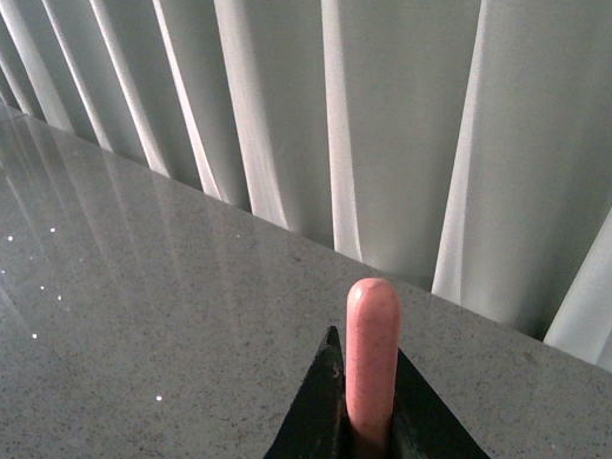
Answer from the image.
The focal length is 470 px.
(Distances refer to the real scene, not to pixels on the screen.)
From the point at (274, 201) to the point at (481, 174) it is 30.5 centimeters.
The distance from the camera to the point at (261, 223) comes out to 65.8 centimeters.
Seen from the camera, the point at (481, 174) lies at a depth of 38.4 centimeters.
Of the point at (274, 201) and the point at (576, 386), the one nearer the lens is the point at (576, 386).
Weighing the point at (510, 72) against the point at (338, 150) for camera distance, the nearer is the point at (510, 72).
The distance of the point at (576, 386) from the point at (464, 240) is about 15.8 centimeters.
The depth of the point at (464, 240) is 43.6 centimeters.
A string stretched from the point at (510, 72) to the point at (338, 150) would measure 19.4 centimeters.
